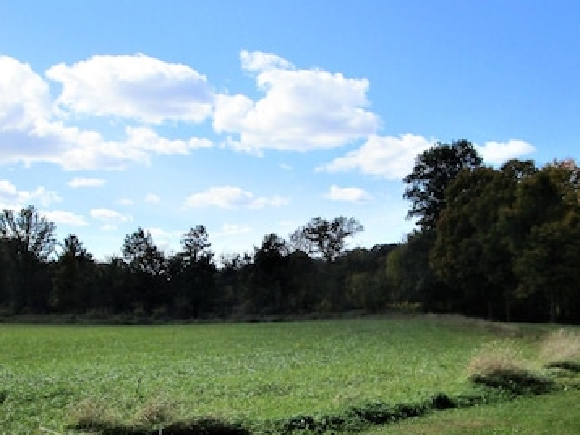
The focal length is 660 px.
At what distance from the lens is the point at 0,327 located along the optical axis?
57.6 metres

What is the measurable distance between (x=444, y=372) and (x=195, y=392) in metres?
8.11

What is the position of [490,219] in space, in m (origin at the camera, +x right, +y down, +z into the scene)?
(15.94, 0.24, 53.92)

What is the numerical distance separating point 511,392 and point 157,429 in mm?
9779

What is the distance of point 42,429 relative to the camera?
10613 millimetres

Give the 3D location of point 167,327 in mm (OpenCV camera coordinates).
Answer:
(-11187, 10077, 58903)

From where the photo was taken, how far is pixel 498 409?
1413cm

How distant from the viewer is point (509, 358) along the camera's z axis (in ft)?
60.0

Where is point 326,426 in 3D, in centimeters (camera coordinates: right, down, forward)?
(67, 389, 1199)

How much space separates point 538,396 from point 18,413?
40.2 feet

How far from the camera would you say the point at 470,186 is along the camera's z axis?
59.0 meters

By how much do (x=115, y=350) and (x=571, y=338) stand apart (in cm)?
2110

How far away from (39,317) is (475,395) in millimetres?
68082

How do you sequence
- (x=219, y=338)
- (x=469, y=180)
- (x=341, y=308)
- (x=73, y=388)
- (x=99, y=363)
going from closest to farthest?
(x=73, y=388) < (x=99, y=363) < (x=219, y=338) < (x=469, y=180) < (x=341, y=308)

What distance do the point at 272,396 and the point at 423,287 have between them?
5195 cm

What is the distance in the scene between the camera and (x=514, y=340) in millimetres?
32064

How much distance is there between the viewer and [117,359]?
2741 centimetres

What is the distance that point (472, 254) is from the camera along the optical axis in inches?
2160

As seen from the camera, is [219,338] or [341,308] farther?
[341,308]

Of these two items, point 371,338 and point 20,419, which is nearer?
point 20,419

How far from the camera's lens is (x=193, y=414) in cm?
1120

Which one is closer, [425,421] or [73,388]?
[425,421]

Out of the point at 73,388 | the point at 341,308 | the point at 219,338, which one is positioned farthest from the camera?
the point at 341,308
